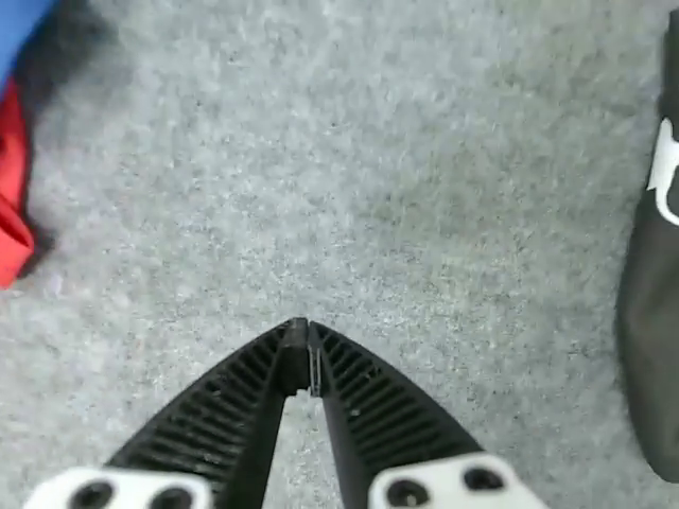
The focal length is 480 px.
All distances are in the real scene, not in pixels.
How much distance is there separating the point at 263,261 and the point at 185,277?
0.029 metres

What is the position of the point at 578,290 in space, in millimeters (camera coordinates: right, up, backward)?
(89, -14, -171)

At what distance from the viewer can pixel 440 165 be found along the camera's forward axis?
0.161 metres

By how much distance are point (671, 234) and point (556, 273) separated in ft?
0.124

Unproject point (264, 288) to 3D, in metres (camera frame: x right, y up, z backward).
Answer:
(-0.023, -0.014, -0.172)

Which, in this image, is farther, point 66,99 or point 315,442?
point 315,442

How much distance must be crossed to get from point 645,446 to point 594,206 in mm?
100

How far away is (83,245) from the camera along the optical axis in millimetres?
169

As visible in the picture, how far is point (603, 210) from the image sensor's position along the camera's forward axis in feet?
0.539

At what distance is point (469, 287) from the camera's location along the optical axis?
17.1 cm

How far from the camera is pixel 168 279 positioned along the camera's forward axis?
0.171 m

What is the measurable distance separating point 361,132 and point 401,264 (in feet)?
0.156

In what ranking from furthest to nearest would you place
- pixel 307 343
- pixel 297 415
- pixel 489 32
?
pixel 297 415 > pixel 489 32 > pixel 307 343

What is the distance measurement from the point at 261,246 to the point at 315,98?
5.3 cm

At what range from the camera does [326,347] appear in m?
0.115

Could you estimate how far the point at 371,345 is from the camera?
0.582ft

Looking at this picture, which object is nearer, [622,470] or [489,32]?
[489,32]

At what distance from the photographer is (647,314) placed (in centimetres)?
17.2

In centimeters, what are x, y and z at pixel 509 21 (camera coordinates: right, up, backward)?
(5.6, 7.1, -15.0)

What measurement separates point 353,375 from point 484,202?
88mm

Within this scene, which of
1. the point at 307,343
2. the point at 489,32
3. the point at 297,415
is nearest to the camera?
the point at 307,343

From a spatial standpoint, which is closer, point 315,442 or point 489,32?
point 489,32

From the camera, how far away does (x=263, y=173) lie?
0.531 feet
